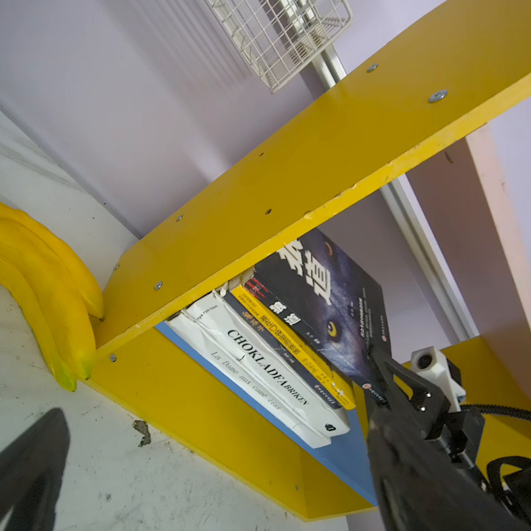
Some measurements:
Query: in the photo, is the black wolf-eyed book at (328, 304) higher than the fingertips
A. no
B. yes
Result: B.
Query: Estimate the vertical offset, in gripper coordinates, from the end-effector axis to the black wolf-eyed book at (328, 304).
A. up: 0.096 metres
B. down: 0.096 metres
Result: B.
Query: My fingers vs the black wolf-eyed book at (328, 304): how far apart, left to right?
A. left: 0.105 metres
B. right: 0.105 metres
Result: B.
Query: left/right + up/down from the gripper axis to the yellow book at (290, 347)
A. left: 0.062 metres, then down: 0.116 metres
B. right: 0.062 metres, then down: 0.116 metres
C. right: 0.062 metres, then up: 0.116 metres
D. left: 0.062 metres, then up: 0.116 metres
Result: B.
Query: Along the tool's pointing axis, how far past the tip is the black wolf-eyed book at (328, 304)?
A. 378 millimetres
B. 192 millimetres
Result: B.
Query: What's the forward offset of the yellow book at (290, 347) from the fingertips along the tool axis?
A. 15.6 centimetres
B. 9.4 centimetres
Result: A.
